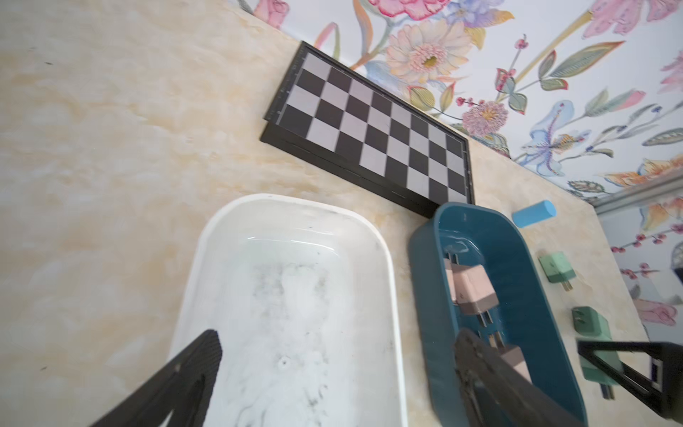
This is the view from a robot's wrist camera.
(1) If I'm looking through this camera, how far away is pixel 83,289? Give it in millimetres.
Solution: About 182 mm.
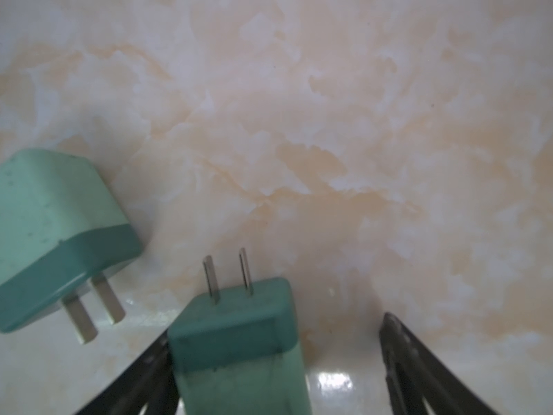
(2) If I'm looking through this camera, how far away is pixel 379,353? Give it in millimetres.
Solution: About 95 mm.
